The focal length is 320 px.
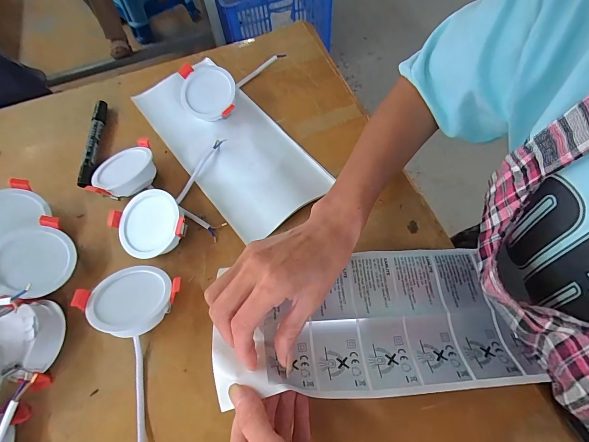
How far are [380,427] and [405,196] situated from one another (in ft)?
0.74

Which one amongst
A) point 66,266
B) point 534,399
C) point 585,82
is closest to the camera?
point 585,82

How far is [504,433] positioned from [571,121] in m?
0.24

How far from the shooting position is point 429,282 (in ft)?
1.02

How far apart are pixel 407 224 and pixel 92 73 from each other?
1.74m

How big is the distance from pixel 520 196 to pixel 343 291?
6.29 inches

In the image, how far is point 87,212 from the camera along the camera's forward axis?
15.16 inches

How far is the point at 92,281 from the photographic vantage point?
1.147 ft

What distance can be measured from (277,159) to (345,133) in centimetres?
9.8

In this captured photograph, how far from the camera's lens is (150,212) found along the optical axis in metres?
0.34

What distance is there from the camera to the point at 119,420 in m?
0.28

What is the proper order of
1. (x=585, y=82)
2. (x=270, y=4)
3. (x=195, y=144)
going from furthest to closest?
(x=270, y=4), (x=195, y=144), (x=585, y=82)

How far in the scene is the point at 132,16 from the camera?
6.110 feet

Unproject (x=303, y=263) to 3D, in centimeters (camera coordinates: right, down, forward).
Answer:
(0.6, 3.1, 23.4)

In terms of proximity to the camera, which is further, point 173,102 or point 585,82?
point 173,102

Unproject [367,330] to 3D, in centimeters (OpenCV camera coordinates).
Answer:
(6.5, 9.7, 28.5)

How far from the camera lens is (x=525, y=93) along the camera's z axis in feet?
0.78

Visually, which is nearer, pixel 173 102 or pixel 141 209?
pixel 141 209

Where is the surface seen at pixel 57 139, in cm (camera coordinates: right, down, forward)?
(-32.8, -11.2, 44.5)

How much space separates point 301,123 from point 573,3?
28.5cm

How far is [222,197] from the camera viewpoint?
0.38m

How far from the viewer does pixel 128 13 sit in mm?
1840

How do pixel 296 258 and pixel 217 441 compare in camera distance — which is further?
pixel 217 441
